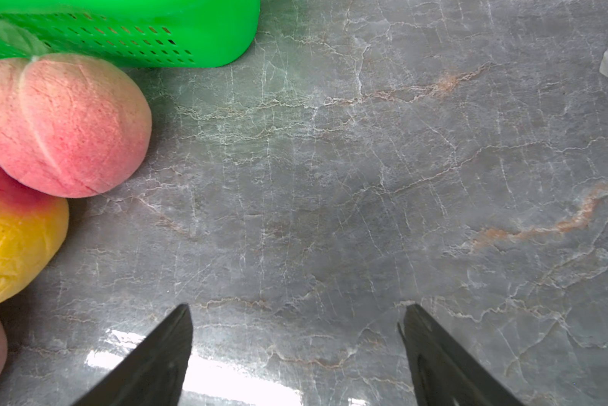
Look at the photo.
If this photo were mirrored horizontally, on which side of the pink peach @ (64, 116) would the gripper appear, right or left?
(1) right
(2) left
(2)

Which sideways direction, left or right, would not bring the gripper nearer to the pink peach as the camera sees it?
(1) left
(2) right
(2)

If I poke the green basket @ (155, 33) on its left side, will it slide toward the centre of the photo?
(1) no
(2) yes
(2)

